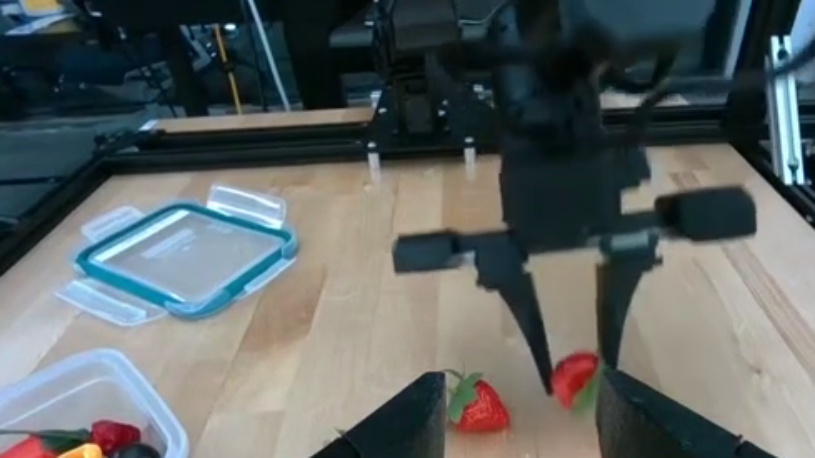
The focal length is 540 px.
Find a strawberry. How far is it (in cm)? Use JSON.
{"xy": [477, 413], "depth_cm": 30.5}
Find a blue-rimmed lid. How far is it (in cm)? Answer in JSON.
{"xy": [192, 257], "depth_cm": 46.1}
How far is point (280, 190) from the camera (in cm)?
56.4
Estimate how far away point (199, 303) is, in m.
0.405
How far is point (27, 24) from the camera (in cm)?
160.5
